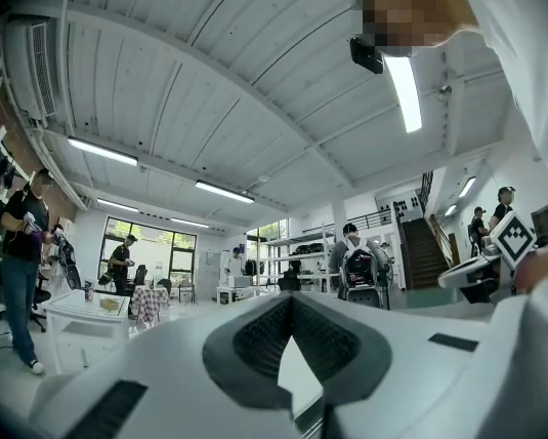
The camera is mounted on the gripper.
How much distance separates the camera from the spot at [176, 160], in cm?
237.5 cm.
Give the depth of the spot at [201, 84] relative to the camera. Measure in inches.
49.2 in.
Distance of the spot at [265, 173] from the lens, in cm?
283.6 cm.
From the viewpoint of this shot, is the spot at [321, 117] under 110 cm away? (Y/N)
N.
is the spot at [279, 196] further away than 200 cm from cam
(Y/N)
Y.
